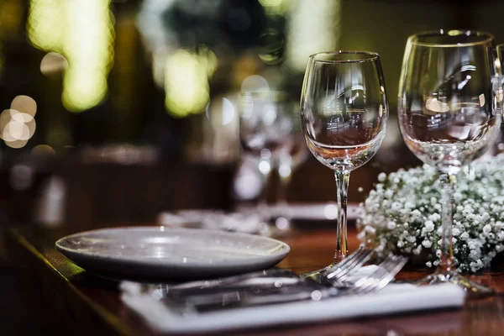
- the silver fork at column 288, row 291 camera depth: 0.671 metres.
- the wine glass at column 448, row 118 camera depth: 0.788 metres.
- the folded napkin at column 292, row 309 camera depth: 0.647 metres.
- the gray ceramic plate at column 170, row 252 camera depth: 0.884 metres.
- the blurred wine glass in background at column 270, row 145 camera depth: 1.265 metres.
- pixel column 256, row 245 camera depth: 0.872 metres.
